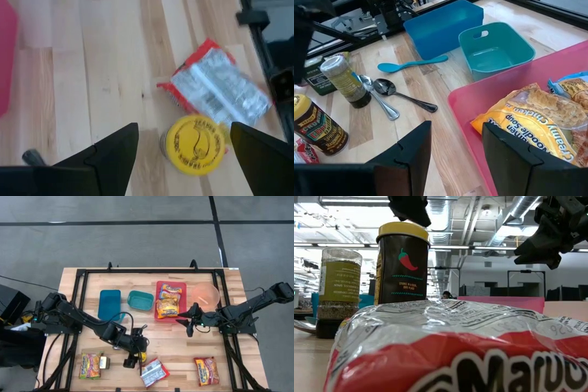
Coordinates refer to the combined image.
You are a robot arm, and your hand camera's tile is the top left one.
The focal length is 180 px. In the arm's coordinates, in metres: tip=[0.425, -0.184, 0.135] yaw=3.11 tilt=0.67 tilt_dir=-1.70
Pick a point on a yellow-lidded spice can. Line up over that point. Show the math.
Yellow-lidded spice can: at (196, 144)
Going straight down, the gripper lands at: (181, 136)
Offset right in the image ~ 0.012 m
Offset up in the image ~ -0.007 m
Image right, in the arm's axes = (cos(yaw), sin(yaw)) = (cos(3.11), sin(3.11)) = (-1.000, 0.032)
Image up, in the arm's axes = (-sin(yaw), cos(yaw)) = (-0.032, -1.000)
Move = offset right * image right + offset up * image up = 0.012 * (-1.000, 0.032) + (-0.007) * (-0.032, -1.000) = (-0.012, 0.007) m
Goal = tip + move = (0.425, -0.184) + (-0.012, 0.007) = (0.413, -0.177) m
Distance to move = sqrt((-0.012)**2 + 0.007**2) = 0.014 m
Already lined up (within 0.02 m)? 0.014 < 0.02, so yes
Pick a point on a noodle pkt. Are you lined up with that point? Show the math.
Noodle pkt: at (220, 93)
Going straight down, the gripper lands at: (181, 136)
Offset right in the image ~ 0.063 m
Offset up in the image ~ 0.064 m
Image right, in the arm's axes = (cos(yaw), sin(yaw)) = (cos(3.11), sin(3.11)) = (-1.000, 0.032)
Image up, in the arm's axes = (-sin(yaw), cos(yaw)) = (-0.032, -1.000)
Move = offset right * image right + offset up * image up = 0.063 * (-1.000, 0.032) + 0.064 * (-0.032, -1.000) = (-0.065, -0.062) m
Goal = tip + move = (0.425, -0.184) + (-0.065, -0.062) = (0.360, -0.246) m
Distance to move = sqrt((-0.065)**2 + (-0.062)**2) = 0.090 m
Lined up (within 0.02 m)? 0.090 >= 0.02, so no
